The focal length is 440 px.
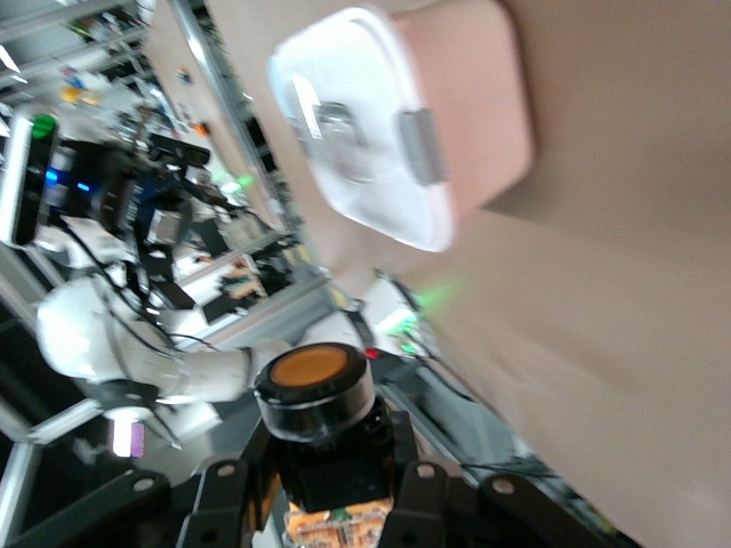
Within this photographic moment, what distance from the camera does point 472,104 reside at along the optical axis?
398mm

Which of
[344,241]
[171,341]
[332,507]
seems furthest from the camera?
[344,241]

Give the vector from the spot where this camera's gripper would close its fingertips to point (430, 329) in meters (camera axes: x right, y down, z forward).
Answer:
(0.155, 0.066, 0.873)

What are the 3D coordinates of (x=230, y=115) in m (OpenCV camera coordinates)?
(-0.643, -0.745, 2.049)

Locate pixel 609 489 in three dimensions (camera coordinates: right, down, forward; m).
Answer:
(0.377, 0.334, 0.684)

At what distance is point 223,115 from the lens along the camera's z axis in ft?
6.933

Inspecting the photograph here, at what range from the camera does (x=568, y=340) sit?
22.99 inches

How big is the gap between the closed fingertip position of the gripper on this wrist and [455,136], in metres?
0.308

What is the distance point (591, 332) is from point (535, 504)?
49.2 centimetres

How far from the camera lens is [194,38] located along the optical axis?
6.090ft

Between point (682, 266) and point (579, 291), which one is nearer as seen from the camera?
point (682, 266)

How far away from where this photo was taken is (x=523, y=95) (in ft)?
1.427

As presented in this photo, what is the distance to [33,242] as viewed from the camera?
0.361 m

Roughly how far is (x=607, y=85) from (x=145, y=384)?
0.590 m

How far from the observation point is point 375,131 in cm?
42.0

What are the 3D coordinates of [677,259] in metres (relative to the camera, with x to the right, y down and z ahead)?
(0.271, -0.014, 0.383)

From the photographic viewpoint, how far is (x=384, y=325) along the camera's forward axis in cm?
105.7

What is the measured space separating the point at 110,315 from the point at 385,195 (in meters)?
0.340

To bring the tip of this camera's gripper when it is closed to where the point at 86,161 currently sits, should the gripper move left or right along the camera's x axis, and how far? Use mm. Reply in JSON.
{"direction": "left", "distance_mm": 224}

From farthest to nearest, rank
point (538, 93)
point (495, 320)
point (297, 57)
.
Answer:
point (495, 320)
point (297, 57)
point (538, 93)

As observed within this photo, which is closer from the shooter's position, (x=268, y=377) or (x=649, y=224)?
(x=268, y=377)

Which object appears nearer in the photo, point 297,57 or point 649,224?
point 649,224

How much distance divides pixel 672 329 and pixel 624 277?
6.4 centimetres

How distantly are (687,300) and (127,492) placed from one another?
45.3 centimetres

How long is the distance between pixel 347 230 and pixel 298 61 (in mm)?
733

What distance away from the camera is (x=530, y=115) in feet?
1.469

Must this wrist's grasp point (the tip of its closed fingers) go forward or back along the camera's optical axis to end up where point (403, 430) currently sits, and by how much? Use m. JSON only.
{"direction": "back", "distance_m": 0.024}
